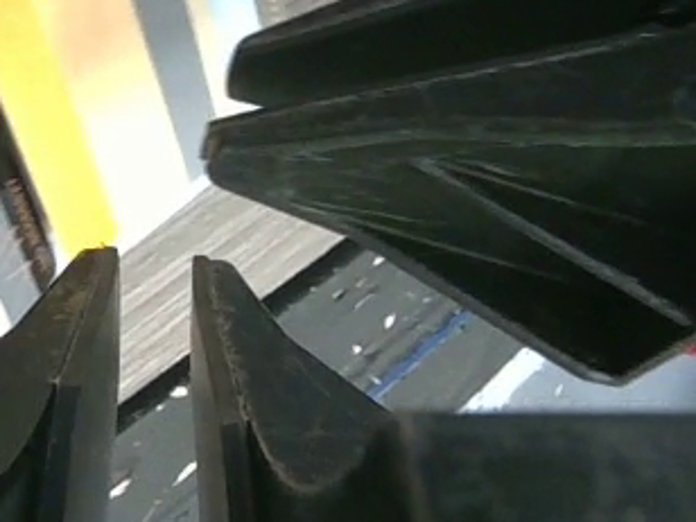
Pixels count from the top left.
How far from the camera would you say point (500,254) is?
174 mm.
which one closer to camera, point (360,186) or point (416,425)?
I'd say point (416,425).
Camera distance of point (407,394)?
It's about 365 mm away.
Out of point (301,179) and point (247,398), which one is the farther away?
I think point (301,179).
